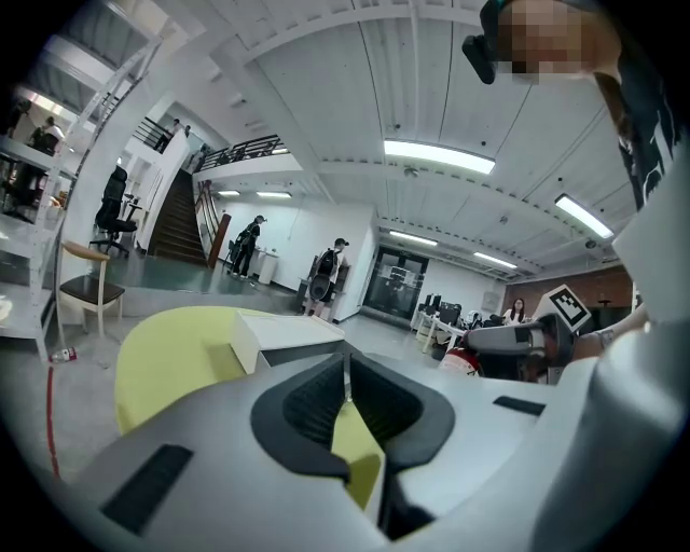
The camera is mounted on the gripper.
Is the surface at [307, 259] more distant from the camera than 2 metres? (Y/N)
Y

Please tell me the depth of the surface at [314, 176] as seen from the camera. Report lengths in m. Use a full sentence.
From the lens, the surface at [314, 176] is about 2.78 metres away.

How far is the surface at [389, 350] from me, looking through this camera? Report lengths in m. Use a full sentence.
The range from the camera to the surface at [389, 350] is 2.81 metres.

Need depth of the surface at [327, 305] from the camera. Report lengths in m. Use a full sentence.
In this image, the depth of the surface at [327, 305] is roughly 3.20 metres.

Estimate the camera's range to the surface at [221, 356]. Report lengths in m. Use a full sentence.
Relative to the camera, the surface at [221, 356] sits at a depth of 0.26 metres.

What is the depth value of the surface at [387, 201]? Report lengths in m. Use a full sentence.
The estimated depth of the surface at [387, 201] from the camera is 3.33 metres.

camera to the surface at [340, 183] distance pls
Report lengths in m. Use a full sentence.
Seen from the camera, the surface at [340, 183] lies at a depth of 3.20 metres.

